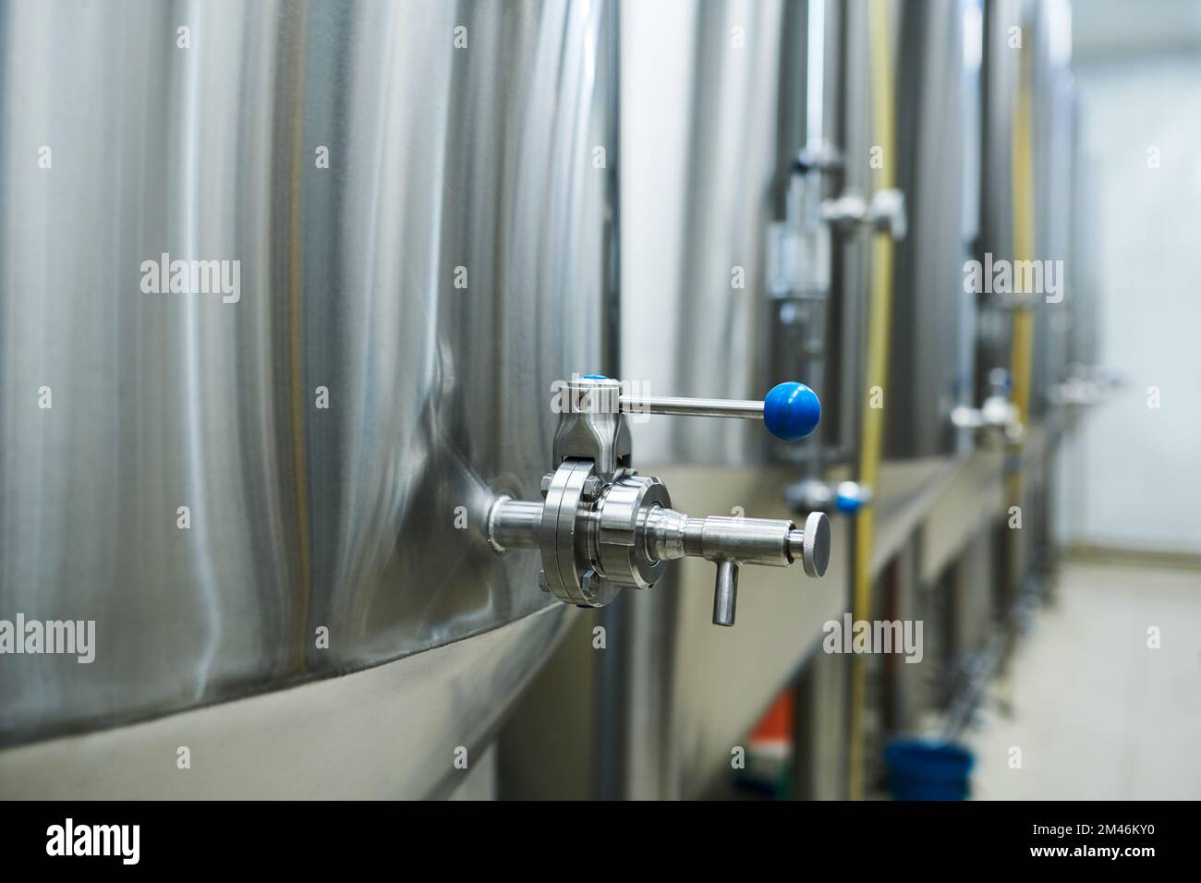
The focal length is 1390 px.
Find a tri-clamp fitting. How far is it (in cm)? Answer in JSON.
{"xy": [639, 512], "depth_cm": 82.0}
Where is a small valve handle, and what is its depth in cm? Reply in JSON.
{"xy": [775, 408], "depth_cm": 80.4}
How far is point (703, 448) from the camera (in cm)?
119.9
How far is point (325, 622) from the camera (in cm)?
74.1
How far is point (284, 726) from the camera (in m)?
0.743
